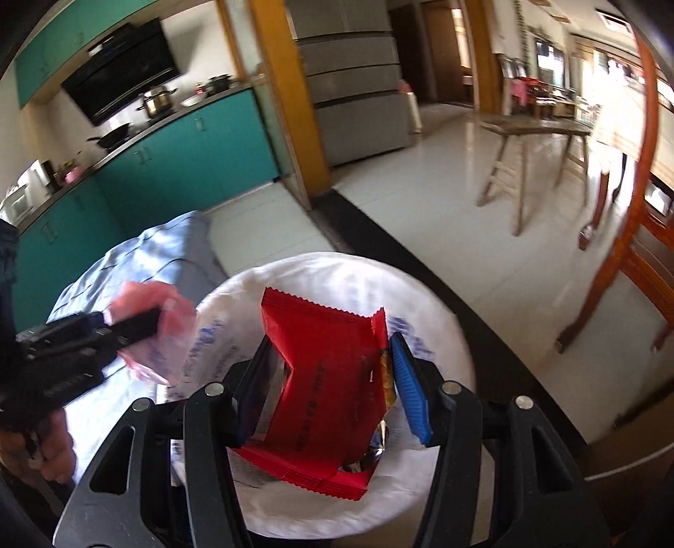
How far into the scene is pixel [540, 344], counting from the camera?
Approx. 58.2 centimetres

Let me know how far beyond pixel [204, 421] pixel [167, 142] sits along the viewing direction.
Approx. 124.5 centimetres

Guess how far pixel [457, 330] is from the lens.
Approx. 19.9 centimetres

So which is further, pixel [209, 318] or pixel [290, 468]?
Pixel [209, 318]

